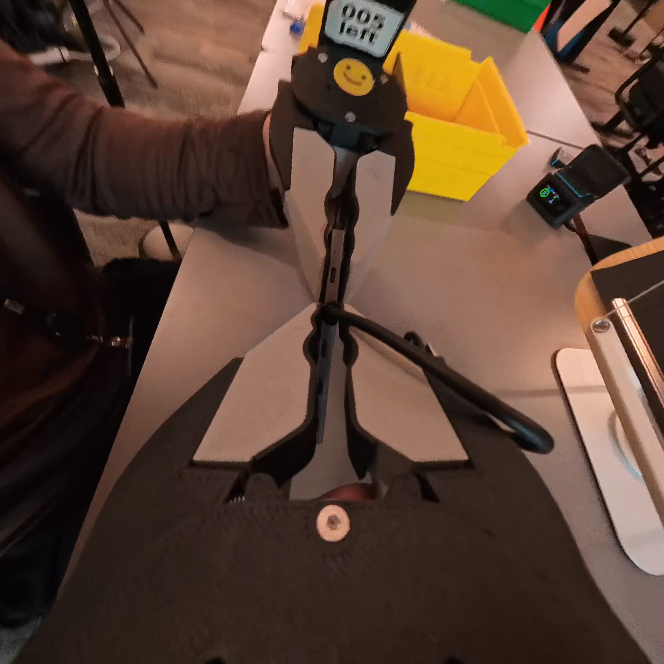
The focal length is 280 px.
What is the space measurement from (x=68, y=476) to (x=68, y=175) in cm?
31.8

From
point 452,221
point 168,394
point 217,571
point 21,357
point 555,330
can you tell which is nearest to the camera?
point 217,571

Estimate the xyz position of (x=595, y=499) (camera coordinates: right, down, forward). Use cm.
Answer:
(26.6, 17.0, 28.2)

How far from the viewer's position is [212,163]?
265 millimetres

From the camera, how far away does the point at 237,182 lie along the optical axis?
0.27 m

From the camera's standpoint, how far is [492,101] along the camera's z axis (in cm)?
41.3

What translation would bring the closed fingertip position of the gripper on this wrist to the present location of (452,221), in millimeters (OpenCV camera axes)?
(180, -151, 263)

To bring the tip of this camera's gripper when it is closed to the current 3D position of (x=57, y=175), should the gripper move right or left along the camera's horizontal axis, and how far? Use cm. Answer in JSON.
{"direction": "left", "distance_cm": 26.8}

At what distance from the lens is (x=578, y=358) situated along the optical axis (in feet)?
1.15

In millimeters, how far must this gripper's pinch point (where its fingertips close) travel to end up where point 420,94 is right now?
519

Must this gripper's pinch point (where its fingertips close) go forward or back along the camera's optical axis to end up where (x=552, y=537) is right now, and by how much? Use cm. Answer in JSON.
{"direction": "back", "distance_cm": 10.1}

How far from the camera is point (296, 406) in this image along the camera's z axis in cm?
7.7

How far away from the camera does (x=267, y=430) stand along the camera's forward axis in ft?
0.23

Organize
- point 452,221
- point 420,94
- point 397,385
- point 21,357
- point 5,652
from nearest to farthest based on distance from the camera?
point 397,385 → point 21,357 → point 452,221 → point 420,94 → point 5,652

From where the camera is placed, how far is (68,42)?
1457 millimetres

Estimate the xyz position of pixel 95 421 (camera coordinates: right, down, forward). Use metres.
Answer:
(-0.266, 0.100, 0.313)

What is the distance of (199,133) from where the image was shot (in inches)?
10.18

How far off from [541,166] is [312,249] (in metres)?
0.63

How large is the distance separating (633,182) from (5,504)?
3125mm

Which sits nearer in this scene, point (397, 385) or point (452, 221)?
point (397, 385)

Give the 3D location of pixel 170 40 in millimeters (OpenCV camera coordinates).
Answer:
(-1004, -1815, 1733)

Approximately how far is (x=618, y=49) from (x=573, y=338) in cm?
614.0

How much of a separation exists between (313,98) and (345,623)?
217 mm

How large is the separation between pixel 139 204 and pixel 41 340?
168 mm

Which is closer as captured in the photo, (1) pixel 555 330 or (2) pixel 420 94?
(1) pixel 555 330

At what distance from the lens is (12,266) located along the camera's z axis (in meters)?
0.26

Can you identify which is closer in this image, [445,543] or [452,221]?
[445,543]
